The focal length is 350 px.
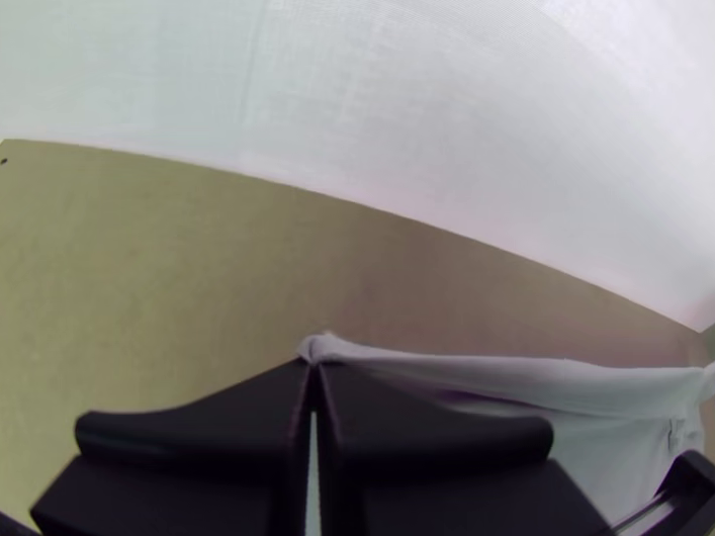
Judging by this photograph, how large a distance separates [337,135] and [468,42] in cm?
10.6

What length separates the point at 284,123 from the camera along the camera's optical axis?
8.31 inches

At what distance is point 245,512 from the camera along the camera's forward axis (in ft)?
0.10

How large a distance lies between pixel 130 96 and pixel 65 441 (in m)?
0.21

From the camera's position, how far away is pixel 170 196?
0.19m

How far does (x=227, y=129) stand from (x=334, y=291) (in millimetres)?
130

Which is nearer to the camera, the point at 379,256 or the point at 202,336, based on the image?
the point at 202,336

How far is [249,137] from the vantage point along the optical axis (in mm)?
217

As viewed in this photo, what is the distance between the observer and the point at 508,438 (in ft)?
0.13

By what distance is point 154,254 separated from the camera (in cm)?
16.6

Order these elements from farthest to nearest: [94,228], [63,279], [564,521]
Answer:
[94,228], [63,279], [564,521]

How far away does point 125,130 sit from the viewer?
0.649 feet

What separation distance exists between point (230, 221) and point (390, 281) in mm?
103

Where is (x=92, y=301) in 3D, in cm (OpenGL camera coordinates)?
(-13.2, -1.7, -13.8)

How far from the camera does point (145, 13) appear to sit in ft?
0.44

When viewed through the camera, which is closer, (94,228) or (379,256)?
(94,228)

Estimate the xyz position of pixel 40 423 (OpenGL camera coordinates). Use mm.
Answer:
(-141, -72, -97)
